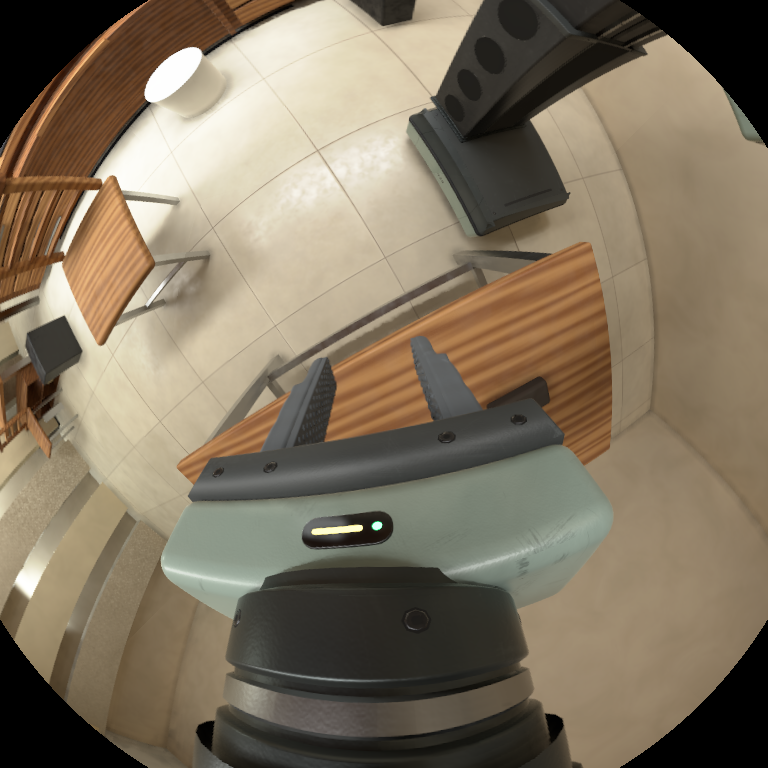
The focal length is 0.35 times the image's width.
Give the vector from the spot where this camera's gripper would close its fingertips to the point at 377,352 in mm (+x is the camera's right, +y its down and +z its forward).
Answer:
(-3, -38, 261)

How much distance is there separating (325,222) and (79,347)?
2122 millimetres

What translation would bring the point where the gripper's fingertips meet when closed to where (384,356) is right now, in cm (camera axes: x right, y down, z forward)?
(0.9, -3.1, 26.4)

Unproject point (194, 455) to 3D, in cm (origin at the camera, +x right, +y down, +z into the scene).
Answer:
(-47.1, 17.8, 54.4)

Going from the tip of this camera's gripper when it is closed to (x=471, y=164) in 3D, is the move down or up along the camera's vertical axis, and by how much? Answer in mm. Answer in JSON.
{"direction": "up", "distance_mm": 748}

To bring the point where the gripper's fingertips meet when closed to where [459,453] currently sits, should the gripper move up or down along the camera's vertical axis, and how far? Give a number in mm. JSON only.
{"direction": "down", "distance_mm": 31}

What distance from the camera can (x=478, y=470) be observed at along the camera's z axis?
0.055 m

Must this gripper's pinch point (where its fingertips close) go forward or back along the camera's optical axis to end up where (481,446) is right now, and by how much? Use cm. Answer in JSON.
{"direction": "back", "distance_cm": 12.3}

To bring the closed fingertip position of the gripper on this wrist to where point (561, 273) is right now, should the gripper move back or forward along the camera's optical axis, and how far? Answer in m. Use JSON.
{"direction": "forward", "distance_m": 0.201}

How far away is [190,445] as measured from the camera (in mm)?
1531

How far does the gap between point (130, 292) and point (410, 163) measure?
3.984 ft

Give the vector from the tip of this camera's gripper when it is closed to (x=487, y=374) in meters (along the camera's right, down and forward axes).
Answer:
(0.197, -0.003, 0.287)

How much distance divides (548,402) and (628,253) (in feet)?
5.017

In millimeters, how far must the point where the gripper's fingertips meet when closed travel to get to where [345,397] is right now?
305

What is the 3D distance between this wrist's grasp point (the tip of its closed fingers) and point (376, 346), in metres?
0.265

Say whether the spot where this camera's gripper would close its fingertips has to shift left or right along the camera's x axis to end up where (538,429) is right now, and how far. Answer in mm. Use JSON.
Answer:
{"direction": "right", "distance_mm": 48}

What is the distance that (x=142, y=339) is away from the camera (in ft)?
3.841

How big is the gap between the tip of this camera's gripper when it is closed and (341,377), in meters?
0.286

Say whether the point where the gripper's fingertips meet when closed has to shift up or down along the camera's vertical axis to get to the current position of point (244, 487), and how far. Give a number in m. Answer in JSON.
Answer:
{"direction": "down", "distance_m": 0.043}

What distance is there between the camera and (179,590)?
2.095 metres
